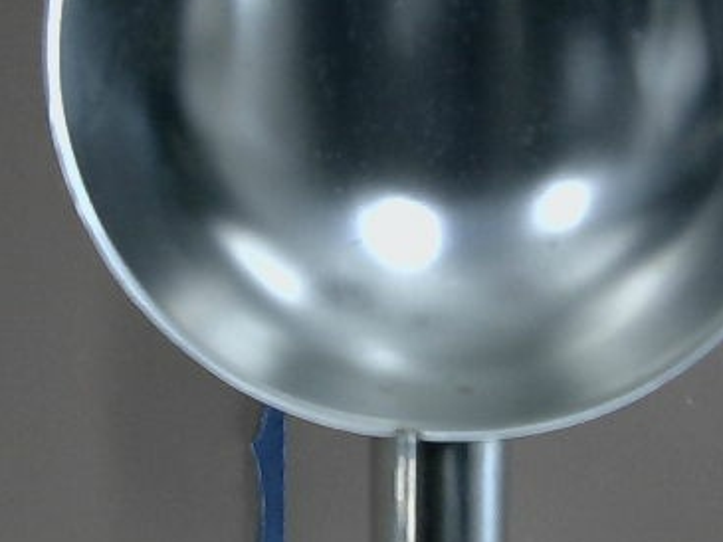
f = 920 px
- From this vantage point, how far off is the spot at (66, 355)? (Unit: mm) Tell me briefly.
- Relative to the camera, the spot at (66, 355) sits at a depth of 252 mm.
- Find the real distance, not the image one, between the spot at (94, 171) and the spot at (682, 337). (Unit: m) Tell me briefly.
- As the crow flies, the spot at (94, 171) to the spot at (682, 337) is 0.084 m.
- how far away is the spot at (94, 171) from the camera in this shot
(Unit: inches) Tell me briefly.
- The spot at (94, 171) sits 4.8 in from the camera.
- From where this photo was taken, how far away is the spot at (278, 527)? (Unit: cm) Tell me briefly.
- Measured from the camera, the spot at (278, 527) is 26.4 cm away.
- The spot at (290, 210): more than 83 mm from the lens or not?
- Yes.
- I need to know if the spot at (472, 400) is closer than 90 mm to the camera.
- No.
